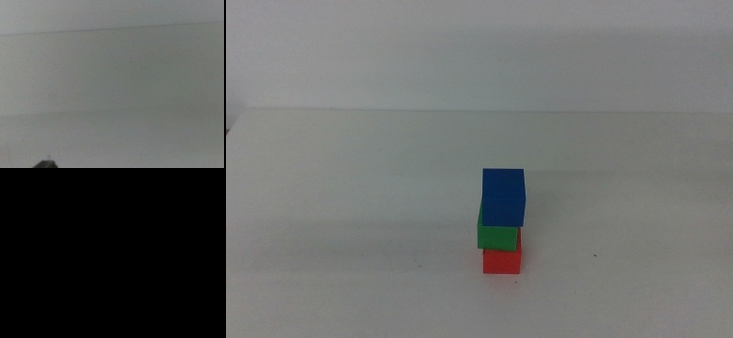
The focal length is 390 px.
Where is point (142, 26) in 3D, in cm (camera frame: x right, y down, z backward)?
(4.8, -9.3, -61.9)

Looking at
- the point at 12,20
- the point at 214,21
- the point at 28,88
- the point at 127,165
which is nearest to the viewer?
the point at 127,165

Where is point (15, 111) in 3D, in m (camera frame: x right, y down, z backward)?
(-0.126, 0.037, -0.529)

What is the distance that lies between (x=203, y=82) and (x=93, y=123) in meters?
0.156

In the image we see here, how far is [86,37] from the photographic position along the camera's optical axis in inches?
24.54

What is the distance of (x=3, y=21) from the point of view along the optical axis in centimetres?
64.0

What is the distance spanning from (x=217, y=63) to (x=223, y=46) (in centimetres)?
3.8

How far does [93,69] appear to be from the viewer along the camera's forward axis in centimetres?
56.6

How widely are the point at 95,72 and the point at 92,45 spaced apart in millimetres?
62

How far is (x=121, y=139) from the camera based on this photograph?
46.6 centimetres

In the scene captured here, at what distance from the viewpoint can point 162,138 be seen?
17.98 inches

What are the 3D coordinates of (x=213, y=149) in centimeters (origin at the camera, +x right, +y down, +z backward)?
(11.5, 7.5, -43.3)

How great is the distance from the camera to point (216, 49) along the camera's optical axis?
555mm

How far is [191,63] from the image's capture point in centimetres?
54.1

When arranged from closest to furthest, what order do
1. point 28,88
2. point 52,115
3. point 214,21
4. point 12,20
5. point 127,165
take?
point 127,165, point 52,115, point 28,88, point 214,21, point 12,20

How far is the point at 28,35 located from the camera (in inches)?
25.53

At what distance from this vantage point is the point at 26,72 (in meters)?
0.583

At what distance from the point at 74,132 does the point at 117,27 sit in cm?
21.3

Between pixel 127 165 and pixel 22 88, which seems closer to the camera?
pixel 127 165

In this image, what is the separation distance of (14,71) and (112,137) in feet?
0.666

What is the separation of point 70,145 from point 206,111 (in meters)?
0.172

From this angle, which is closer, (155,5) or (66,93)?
(66,93)

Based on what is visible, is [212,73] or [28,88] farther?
[28,88]
